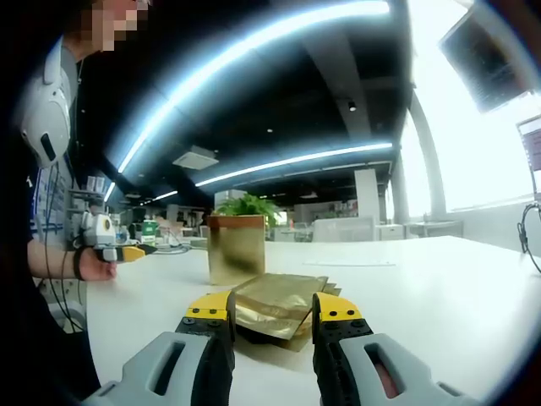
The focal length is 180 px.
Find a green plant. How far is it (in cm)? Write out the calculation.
Location: (248, 205)
Endpoints: (224, 201), (274, 213)
Span in pixels = √((274 - 224)² + (213 - 201)²) = 51 px
Actual span ≈ 29.2 cm
Depth = focal length · actual span / span in pixels = 180 · 29.2 / 51 = 103.1 cm
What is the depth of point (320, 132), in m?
3.35
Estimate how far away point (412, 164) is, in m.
2.65
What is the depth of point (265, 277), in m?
0.28
